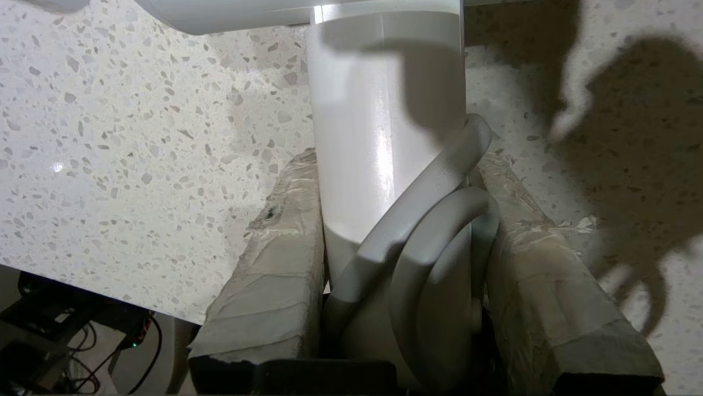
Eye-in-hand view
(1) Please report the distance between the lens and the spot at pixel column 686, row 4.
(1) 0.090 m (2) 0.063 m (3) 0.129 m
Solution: (3)
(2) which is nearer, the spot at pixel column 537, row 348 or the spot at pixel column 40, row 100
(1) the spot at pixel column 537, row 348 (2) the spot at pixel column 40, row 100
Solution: (1)
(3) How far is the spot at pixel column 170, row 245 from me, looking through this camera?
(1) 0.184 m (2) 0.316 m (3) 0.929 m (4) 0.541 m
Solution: (1)
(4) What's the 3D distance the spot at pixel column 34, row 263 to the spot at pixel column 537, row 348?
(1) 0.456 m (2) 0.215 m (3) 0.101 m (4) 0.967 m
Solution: (2)
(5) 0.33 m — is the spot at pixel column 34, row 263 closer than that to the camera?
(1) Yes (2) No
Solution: (1)
